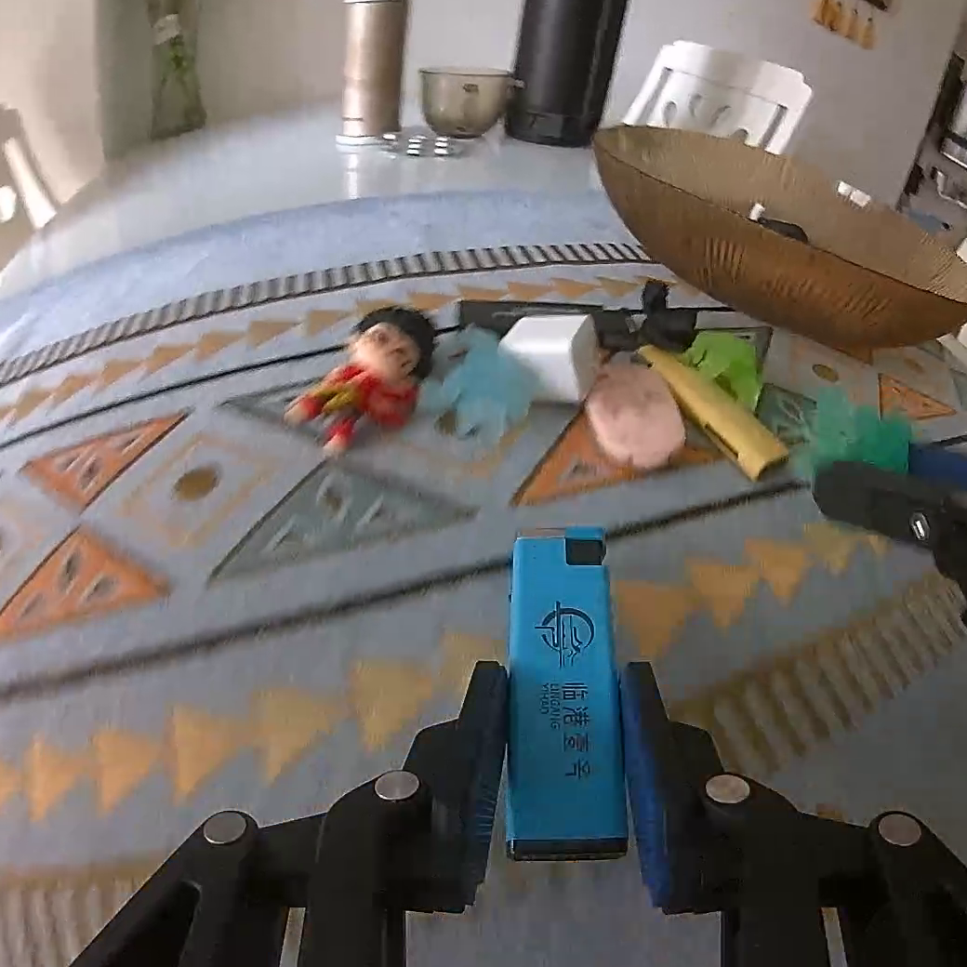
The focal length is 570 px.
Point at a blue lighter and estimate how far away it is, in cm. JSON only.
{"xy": [562, 686], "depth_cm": 11.3}
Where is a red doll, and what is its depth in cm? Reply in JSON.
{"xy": [370, 385], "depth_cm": 18.7}
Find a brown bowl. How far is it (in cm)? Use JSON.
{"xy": [788, 272], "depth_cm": 21.9}
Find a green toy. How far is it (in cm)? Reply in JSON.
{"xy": [857, 436], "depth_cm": 15.4}
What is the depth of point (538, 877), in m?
0.113
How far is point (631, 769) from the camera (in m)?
0.091
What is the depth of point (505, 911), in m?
0.106
